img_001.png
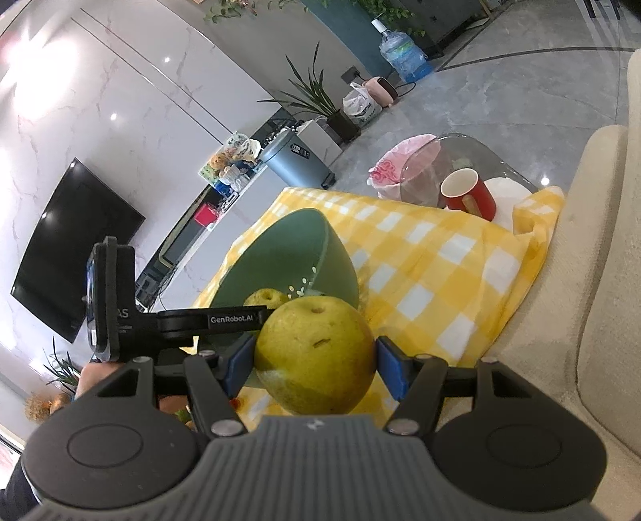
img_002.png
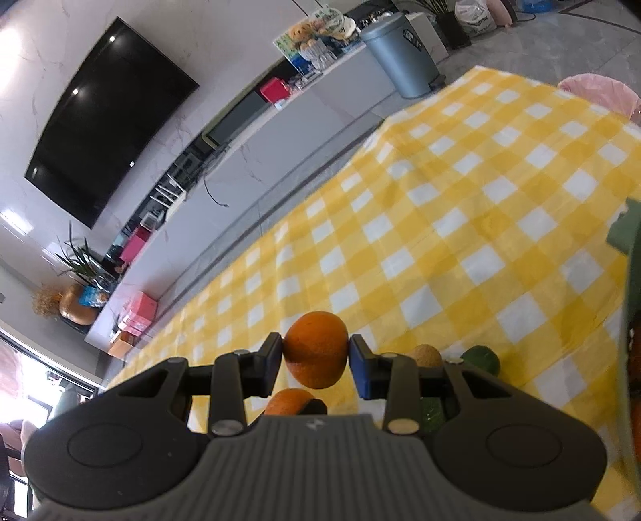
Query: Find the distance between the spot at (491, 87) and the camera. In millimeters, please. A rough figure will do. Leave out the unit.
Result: 305
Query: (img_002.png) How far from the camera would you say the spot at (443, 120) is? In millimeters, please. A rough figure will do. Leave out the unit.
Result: 333
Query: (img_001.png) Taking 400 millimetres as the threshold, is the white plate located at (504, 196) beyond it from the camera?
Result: Yes
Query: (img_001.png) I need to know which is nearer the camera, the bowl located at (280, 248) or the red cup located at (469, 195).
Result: bowl
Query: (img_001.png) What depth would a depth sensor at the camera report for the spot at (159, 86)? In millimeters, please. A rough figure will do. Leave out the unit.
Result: 1528
